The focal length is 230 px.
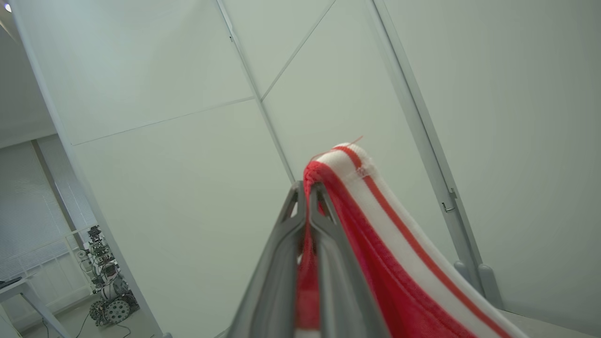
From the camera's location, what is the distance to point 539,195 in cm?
47.8

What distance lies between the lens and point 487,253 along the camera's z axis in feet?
2.020

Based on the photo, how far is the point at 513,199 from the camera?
52.1 centimetres

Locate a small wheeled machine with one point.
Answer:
(106,291)

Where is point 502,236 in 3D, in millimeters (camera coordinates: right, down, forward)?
(514, 174, 572)

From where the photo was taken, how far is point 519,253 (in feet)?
1.809

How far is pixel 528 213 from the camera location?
50.6 cm

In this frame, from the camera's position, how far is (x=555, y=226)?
472 millimetres

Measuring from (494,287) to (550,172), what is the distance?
37.7cm

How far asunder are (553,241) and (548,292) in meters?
0.149

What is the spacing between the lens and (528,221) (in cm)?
51.3

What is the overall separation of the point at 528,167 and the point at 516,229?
167 mm

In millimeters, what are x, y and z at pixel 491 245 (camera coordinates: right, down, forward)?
(510, 206, 600)

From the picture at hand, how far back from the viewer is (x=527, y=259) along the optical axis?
21.26 inches
